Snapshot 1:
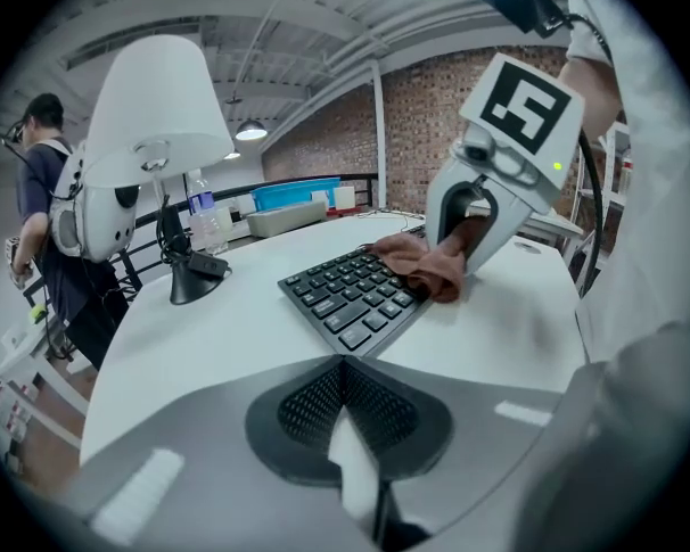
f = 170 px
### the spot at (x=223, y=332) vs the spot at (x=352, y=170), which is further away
the spot at (x=352, y=170)

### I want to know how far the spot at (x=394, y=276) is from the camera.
18.3 cm

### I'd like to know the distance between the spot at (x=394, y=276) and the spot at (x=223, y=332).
18.9 cm

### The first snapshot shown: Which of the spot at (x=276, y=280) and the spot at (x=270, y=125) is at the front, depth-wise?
the spot at (x=276, y=280)

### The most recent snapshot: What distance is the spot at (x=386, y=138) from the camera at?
184.7 cm

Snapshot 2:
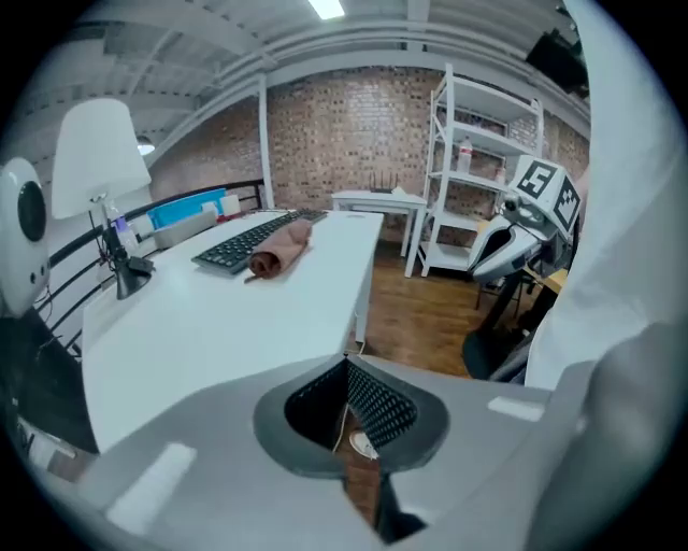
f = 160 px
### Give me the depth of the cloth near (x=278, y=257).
21.9 cm

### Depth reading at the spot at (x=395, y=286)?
154.0 cm

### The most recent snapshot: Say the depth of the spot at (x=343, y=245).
31.6 cm

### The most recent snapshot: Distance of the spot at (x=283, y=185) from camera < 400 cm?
yes

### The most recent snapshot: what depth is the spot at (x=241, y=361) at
11.4 cm

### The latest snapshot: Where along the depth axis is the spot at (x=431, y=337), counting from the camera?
104.5 cm

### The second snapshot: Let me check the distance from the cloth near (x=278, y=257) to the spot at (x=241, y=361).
14.3 cm

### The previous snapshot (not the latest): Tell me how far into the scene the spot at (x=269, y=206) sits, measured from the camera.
67.3 cm

